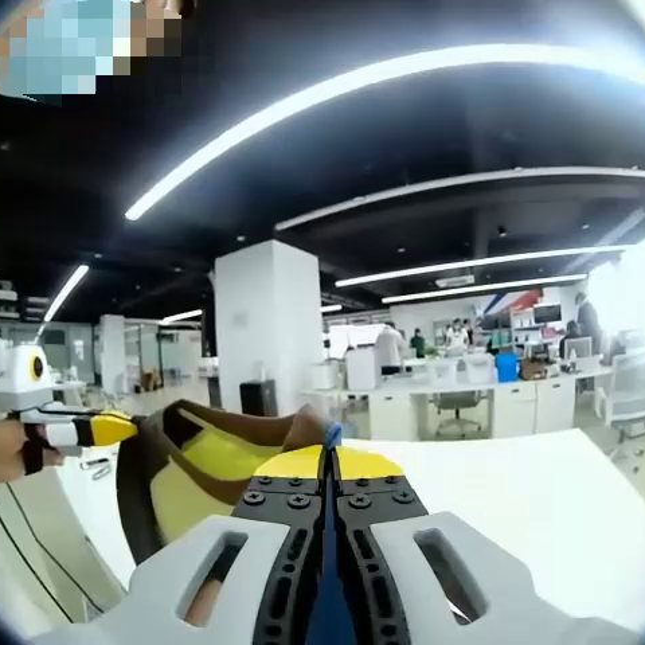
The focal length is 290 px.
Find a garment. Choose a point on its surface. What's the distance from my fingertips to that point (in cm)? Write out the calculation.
Where the fingertips would meet: at (354, 439), depth ≈ 12.8 cm
Garment: at (391, 346), depth ≈ 444.2 cm
Ahead = object depth - fingertip depth = 444.2 - 12.8 = 431.4 cm
Right of the fingertips ≈ 96.0 cm
Down from the fingertips ≈ 30.8 cm
Total distance = √(ahead² + right² + down²) = √(431.4² + 96.0² + 30.8²) = 443.0 cm
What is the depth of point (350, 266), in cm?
511.1
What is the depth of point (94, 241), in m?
2.709
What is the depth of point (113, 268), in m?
3.457
